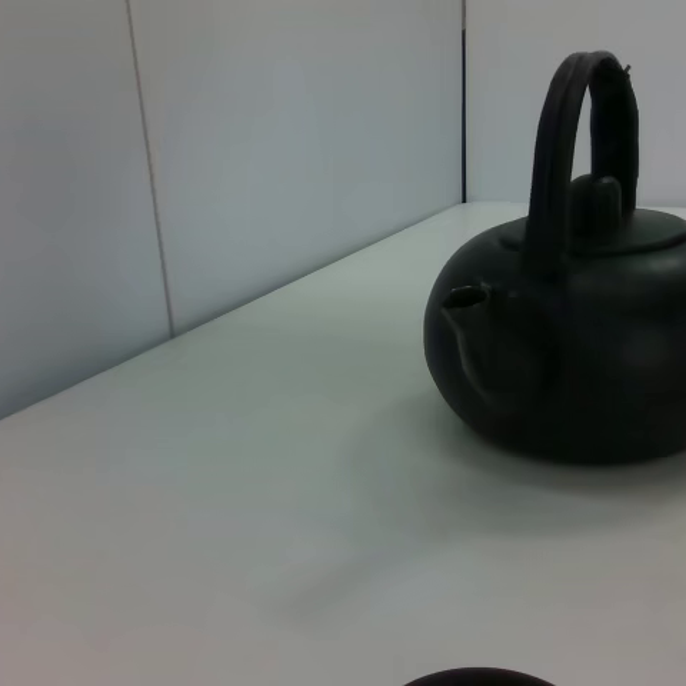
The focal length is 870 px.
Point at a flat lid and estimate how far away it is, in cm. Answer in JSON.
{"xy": [620, 229], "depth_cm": 34.1}
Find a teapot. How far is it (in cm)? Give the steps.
Location: (586, 358)
Edge pixels: (579, 53), (579, 463)
Size in the image = 463 - 53 = 410 px
Actual size: about 15.7 cm
Depth = focal length * actual size / size in the image = 870 * 15.7 / 410 = 33.3 cm
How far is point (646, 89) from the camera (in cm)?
73.7
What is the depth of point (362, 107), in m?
0.694
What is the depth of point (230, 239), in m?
0.592
